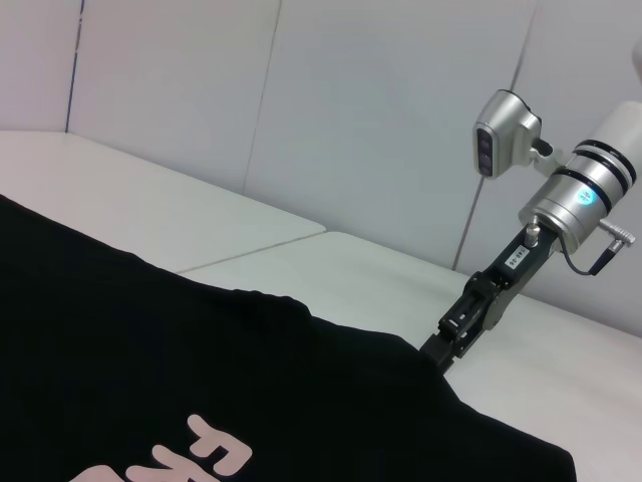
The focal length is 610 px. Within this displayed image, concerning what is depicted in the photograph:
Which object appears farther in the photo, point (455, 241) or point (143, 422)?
point (455, 241)

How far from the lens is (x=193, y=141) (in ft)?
3.393

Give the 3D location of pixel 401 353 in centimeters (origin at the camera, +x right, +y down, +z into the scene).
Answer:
(7.6, 9.5, 52.8)

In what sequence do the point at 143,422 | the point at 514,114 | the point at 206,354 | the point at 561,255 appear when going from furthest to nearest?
the point at 561,255 > the point at 514,114 > the point at 206,354 > the point at 143,422

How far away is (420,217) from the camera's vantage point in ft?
2.954

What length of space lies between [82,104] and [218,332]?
2.506ft

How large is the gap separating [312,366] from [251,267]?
0.777 ft

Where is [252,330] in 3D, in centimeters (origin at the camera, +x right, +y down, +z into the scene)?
(-5.2, 7.3, 51.6)

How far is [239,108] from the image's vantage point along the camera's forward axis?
0.991m

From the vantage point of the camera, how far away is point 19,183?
77.1 centimetres

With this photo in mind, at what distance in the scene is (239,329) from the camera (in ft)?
1.685

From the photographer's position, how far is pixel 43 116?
42.44 inches

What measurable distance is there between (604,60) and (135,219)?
0.618 m

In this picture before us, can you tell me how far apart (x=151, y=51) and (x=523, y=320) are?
0.732 meters

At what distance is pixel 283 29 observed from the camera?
940 mm

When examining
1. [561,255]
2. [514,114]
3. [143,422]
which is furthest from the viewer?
[561,255]

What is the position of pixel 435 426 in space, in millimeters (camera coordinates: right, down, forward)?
(87, 130, 439)

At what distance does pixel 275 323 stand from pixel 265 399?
0.367ft

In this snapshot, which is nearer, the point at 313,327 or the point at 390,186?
the point at 313,327

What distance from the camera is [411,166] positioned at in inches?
35.19

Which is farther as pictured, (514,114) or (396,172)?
(396,172)

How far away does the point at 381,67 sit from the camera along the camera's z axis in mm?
889

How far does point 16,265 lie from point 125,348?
0.531 feet
